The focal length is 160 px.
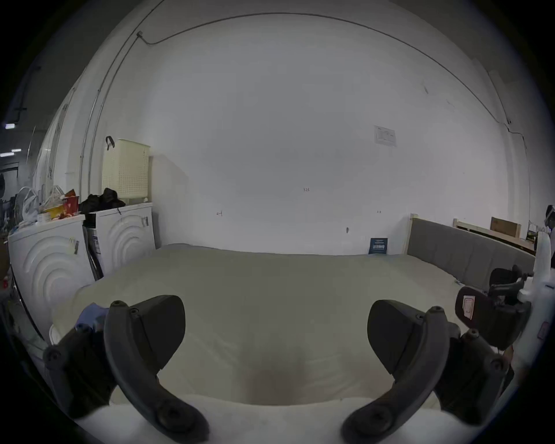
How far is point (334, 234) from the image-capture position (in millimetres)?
1184

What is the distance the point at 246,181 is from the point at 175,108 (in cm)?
100.5

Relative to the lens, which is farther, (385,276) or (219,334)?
(385,276)

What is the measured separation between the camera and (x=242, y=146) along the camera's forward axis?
1.105 metres

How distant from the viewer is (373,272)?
32.75 inches

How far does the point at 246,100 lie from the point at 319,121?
59.0 centimetres

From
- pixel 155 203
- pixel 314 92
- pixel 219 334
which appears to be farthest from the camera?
pixel 155 203

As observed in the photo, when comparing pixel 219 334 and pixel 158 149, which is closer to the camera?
pixel 219 334

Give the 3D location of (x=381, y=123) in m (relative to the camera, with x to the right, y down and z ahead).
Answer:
(0.863, -0.826, 1.021)

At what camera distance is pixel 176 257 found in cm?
92.1

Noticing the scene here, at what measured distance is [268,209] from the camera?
46.21 inches

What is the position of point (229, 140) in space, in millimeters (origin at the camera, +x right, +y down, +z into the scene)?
(-366, -620, 1099)

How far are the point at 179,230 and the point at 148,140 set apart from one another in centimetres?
94.6

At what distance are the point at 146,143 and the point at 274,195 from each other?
1.347 metres

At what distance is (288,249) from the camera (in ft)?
3.967

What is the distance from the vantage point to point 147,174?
108.6 centimetres

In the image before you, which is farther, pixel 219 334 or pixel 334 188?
pixel 334 188

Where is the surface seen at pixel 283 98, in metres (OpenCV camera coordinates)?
(0.043, -0.953, 1.023)

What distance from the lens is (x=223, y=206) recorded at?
1188mm

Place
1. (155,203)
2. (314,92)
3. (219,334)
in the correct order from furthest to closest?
1. (155,203)
2. (314,92)
3. (219,334)

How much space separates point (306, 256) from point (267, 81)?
4.594 ft

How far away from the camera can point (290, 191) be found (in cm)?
114.7

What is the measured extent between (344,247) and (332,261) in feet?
0.808
